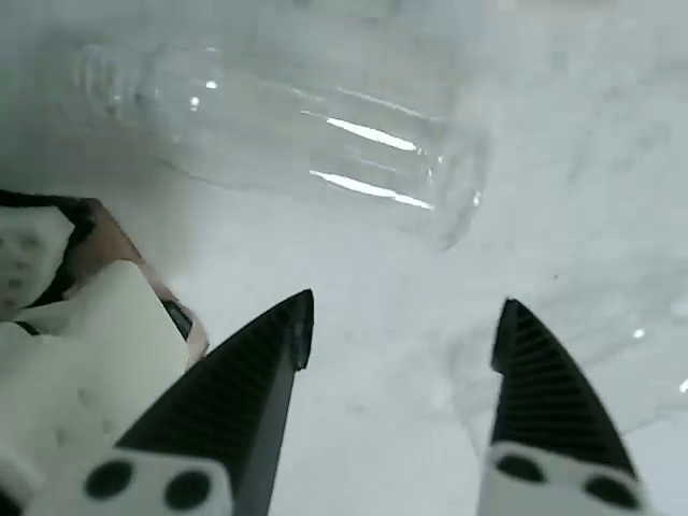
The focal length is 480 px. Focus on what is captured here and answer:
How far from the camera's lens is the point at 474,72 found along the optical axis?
16.7 cm

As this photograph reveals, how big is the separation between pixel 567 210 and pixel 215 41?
14.3cm

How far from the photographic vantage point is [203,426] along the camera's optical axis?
0.088 metres

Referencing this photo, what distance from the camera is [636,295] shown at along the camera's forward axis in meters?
0.210

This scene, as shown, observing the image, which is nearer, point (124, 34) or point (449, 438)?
point (124, 34)

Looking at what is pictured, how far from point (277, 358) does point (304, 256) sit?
87 millimetres

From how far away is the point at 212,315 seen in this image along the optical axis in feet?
0.676

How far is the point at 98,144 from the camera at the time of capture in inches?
6.60

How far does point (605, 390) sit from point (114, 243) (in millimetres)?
226

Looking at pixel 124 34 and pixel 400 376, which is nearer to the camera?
pixel 124 34

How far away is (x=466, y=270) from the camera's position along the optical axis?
0.656ft

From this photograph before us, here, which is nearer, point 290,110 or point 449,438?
point 290,110

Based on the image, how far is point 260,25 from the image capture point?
0.157 metres

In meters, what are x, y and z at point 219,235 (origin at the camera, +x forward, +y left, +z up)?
(0.186, 0.051, 0.009)

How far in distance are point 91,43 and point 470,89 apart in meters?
0.125

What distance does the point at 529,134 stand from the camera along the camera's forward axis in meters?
0.178

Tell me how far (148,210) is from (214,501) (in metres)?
0.133

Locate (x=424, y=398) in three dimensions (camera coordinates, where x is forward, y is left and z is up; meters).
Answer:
(0.231, -0.034, -0.067)

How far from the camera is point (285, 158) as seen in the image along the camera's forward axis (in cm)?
17.5

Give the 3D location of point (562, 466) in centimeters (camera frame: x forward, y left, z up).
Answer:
(7.8, -3.4, -3.3)

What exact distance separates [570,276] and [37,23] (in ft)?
0.699
